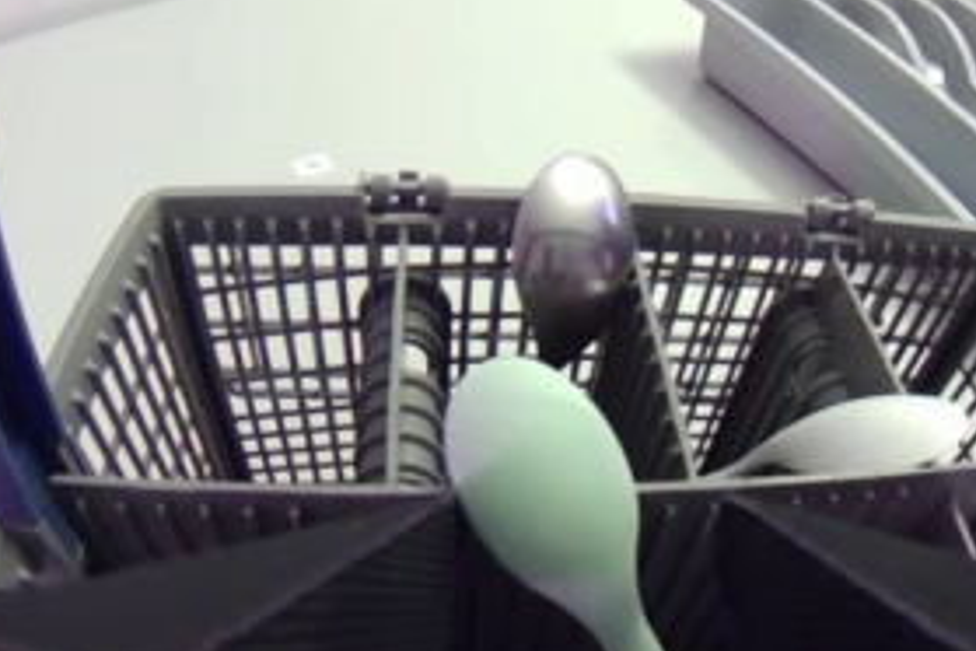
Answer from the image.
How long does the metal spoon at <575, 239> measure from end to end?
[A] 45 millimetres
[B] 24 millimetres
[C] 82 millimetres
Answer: A
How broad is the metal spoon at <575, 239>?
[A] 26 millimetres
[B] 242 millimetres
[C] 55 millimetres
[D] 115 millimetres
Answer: A
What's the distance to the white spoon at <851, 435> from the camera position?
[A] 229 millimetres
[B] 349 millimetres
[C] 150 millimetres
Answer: C
